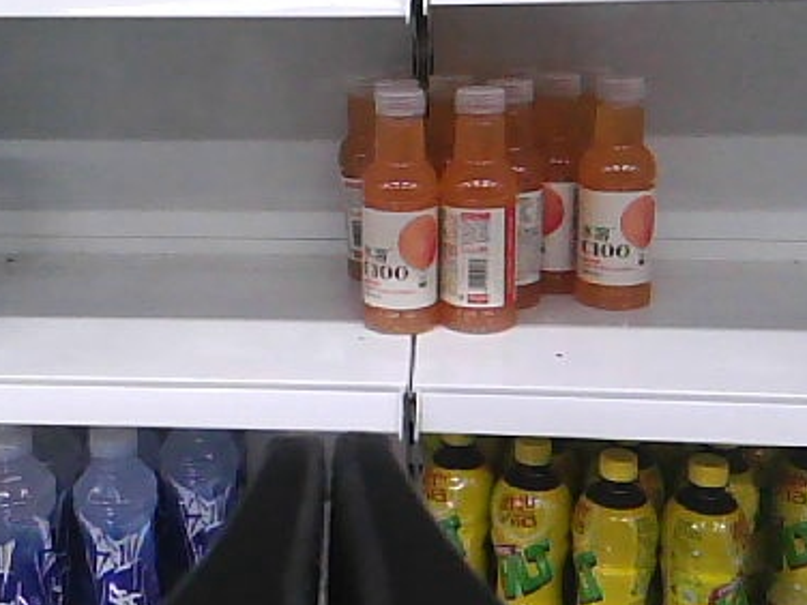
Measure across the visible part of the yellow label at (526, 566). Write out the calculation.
True size ≈ 5.3 cm
Edges: (499, 566), (563, 566)
Size in pixels = 563 - 499 = 64 px
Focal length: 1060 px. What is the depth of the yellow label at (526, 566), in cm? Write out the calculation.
Distance = focal length · true size / size in pixels = 1060 · 5.3 / 64 = 87.8 cm
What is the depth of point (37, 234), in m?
1.119
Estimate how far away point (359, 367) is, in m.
0.802
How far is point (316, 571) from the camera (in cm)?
9.0
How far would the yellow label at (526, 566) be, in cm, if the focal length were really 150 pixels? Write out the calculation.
Distance = focal length · true size / size in pixels = 150 · 5.3 / 64 = 12.4 cm
